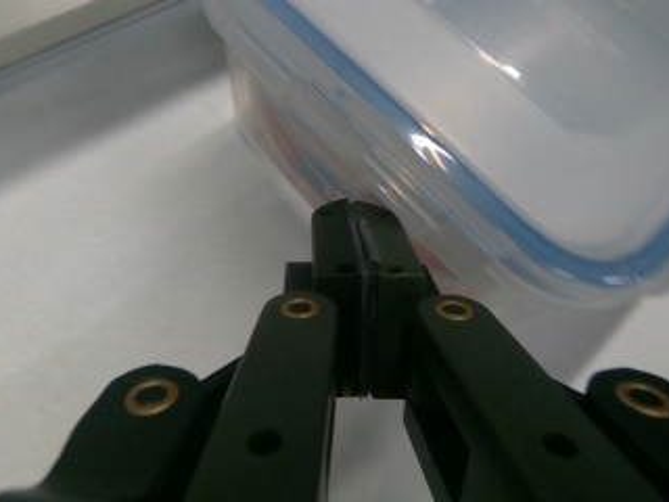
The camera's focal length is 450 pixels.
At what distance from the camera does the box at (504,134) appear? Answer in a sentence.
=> The box at (504,134) sits about 0.174 m away.
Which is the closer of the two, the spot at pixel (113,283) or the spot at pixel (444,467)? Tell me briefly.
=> the spot at pixel (444,467)
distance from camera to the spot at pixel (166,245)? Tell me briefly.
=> Around 0.138 m.
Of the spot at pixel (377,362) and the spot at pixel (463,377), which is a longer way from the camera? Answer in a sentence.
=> That would be the spot at pixel (377,362).
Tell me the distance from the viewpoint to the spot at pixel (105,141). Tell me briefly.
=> Somewhere near 0.150 m.
